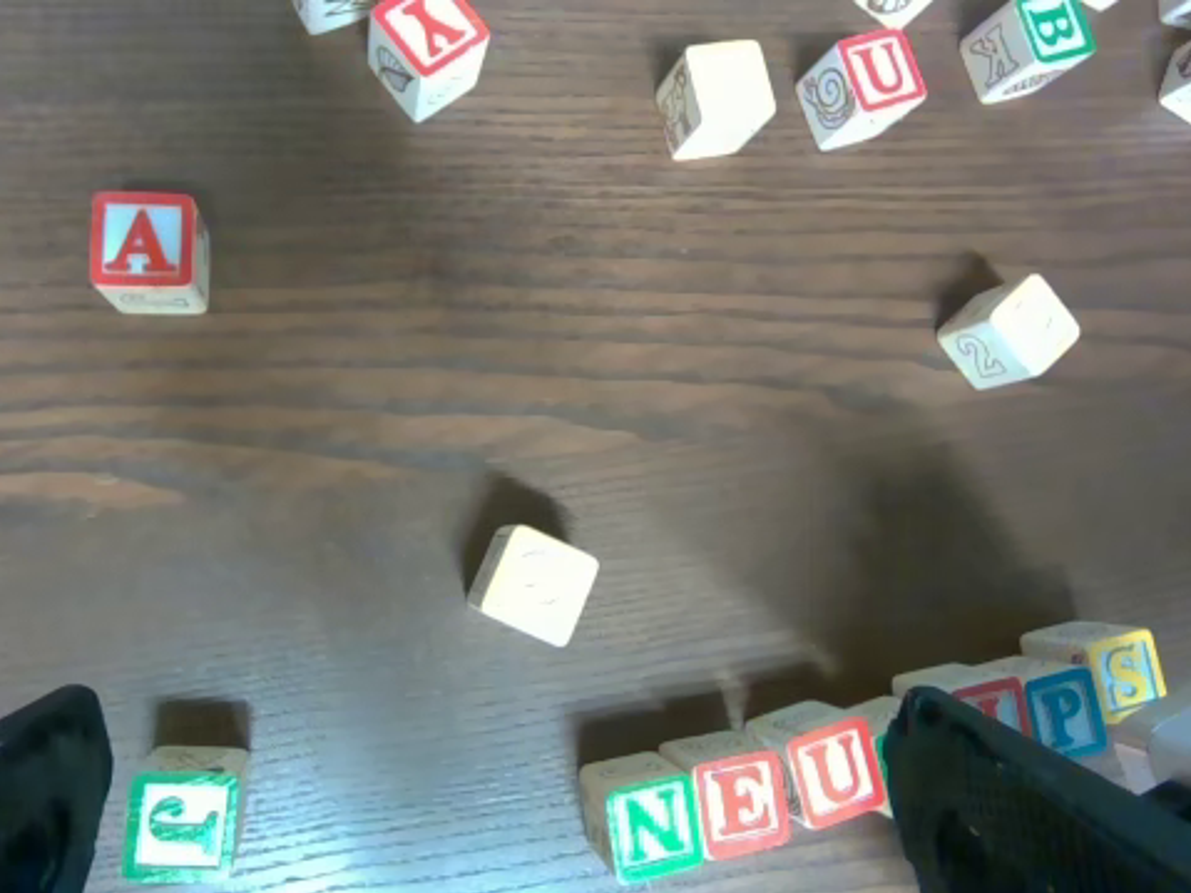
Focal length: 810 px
Input: What does the plain-faced cube at 535,580 measure across? (in mm) Just the number.
Output: 36
Input: I want to know how far the green-lettered cube at 182,824 is from the camera. (in mm) Just the number.
Output: 230
